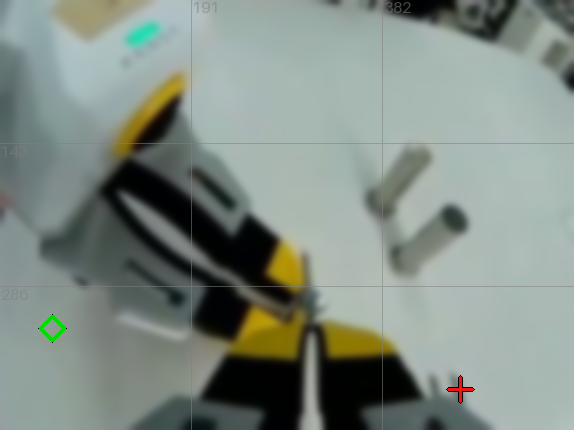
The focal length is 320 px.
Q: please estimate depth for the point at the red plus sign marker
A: About 6.8in.
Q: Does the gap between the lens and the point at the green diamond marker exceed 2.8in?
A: Yes
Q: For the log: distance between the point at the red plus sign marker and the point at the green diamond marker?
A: Around 10.6in, point to point.
